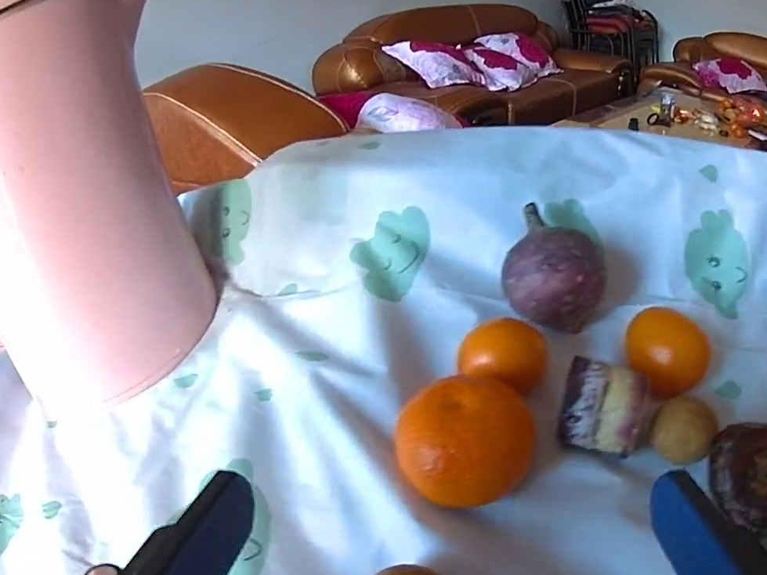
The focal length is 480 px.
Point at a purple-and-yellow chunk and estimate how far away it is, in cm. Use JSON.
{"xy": [602, 406], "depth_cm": 15.9}
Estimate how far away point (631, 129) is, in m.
1.513
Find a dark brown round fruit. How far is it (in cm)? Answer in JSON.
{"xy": [762, 477], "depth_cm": 13.4}
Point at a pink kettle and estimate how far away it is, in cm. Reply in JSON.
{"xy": [49, 195], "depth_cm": 14.9}
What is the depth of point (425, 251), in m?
0.262
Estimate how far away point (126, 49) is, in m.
0.166
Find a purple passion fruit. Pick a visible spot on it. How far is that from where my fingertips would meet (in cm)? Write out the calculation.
Where the fingertips would meet: pixel (449, 463), depth ≈ 13.1 cm
Purple passion fruit: pixel (555, 281), depth ≈ 20.6 cm
Ahead = object depth - fingertip depth = 20.6 - 13.1 = 7.5 cm
Right of the fingertips ≈ 4.6 cm
Down from the fingertips ≈ -6.0 cm
Total distance = √(ahead² + right² + down²) = √(7.5² + 4.6² + (-6.0)²) = 10.6 cm
